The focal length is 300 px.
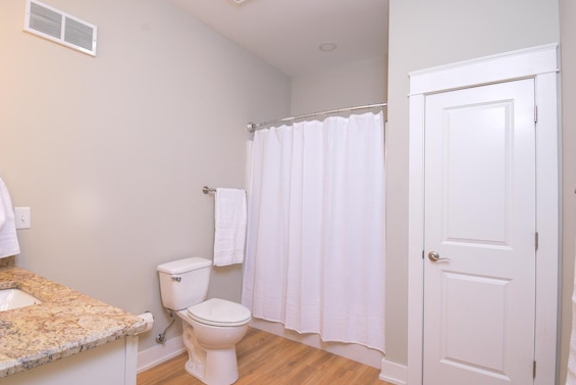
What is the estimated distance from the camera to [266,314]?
265 centimetres

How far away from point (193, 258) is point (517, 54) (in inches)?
95.6

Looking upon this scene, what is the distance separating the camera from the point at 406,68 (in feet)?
6.67

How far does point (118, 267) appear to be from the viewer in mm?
1846

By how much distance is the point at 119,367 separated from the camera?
30.8 inches

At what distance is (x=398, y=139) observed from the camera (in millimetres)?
2050

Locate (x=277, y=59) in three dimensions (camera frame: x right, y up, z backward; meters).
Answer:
(-0.11, 1.36, -3.05)

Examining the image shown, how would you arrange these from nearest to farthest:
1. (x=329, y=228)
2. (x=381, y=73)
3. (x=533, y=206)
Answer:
(x=533, y=206), (x=329, y=228), (x=381, y=73)

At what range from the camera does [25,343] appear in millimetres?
649

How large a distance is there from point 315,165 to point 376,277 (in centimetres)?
98

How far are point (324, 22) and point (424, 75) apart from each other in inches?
38.3

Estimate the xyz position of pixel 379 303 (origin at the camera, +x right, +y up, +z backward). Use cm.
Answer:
(65, -80, -216)

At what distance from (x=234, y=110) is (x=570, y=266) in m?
2.49

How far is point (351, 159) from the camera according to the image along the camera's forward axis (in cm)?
234

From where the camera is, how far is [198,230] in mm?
2375

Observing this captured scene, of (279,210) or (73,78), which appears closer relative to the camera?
(73,78)

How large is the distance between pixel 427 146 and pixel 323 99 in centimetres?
158

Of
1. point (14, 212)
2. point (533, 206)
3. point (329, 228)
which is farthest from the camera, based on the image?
point (329, 228)

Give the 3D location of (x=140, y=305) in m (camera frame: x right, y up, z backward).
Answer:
(-1.01, -0.77, -1.96)

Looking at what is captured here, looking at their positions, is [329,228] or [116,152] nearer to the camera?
[116,152]

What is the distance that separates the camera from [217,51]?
255 centimetres

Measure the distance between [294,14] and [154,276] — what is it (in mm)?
2220
